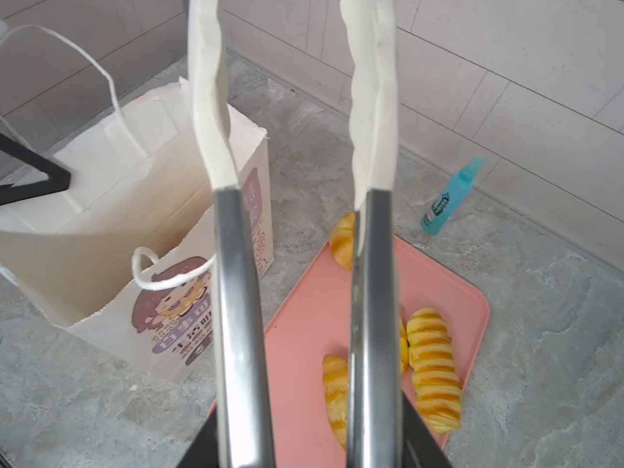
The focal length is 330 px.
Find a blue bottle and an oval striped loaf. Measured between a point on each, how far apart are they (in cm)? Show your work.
Blue bottle: at (452, 195), depth ≈ 50.6 cm
Oval striped loaf: at (435, 380), depth ≈ 42.2 cm
Difference across the image ≈ 23.0 cm
Depth difference = 50.6 - 42.2 = 8.4 cm
Distance = sqrt(difference across the image^2 + depth difference^2) = sqrt(23.0^2 + 8.4^2) = 24.5 cm
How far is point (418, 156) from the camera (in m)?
0.69
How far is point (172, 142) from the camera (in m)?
0.36
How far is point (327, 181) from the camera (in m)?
0.63
